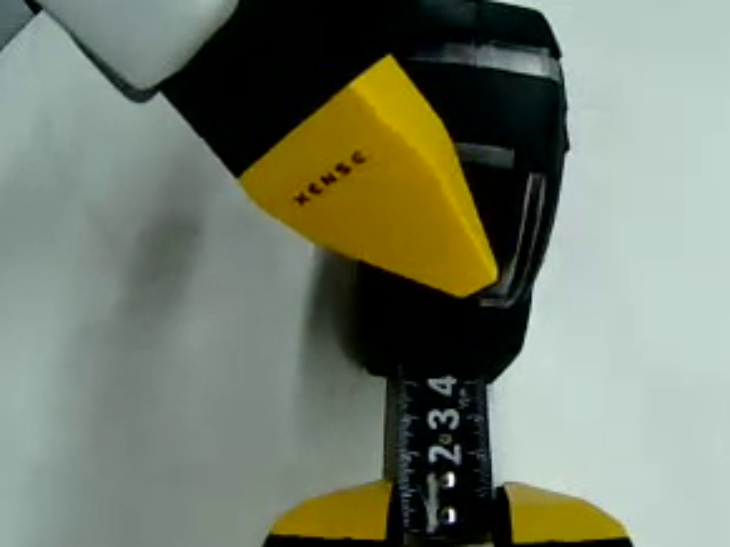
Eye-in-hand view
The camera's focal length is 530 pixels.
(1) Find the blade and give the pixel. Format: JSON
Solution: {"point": [445, 445]}
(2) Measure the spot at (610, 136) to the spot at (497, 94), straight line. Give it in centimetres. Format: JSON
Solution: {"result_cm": 13.7}
